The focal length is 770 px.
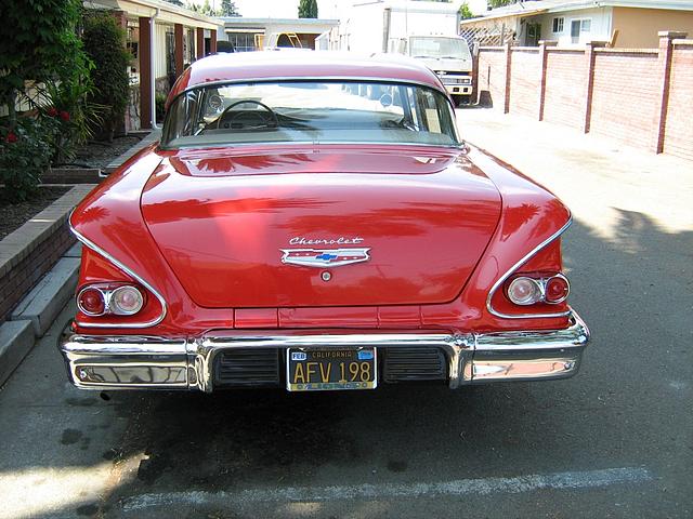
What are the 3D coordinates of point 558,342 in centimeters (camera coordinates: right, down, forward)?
(87, 34, 319)

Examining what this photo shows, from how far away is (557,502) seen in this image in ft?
10.4

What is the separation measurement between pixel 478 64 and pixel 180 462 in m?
24.5

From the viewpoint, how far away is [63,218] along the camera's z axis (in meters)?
6.41

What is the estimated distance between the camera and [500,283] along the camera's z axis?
10.3 ft

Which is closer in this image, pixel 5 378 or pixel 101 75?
pixel 5 378

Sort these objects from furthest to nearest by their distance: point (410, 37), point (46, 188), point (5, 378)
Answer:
point (410, 37)
point (46, 188)
point (5, 378)

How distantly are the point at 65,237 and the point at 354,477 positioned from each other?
409 centimetres

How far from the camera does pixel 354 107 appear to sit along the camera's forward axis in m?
4.81

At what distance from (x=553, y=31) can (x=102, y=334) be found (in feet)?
101

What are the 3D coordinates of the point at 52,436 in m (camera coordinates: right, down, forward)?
(-1.42, 0.86, 3.74)

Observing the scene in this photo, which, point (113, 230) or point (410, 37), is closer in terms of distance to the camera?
point (113, 230)

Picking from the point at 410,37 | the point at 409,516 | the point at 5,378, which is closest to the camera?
the point at 409,516

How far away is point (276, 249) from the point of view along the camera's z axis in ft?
10.1

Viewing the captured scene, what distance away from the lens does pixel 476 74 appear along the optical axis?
26.3 metres

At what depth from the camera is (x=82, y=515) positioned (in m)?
3.07

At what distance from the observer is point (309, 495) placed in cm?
321

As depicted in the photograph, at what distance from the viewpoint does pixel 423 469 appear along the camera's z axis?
343cm

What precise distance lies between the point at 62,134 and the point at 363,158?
273 inches

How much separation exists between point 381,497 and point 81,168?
7.65 metres

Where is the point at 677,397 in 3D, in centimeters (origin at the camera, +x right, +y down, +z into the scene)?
(180, 75, 421)

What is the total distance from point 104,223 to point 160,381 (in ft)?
2.23
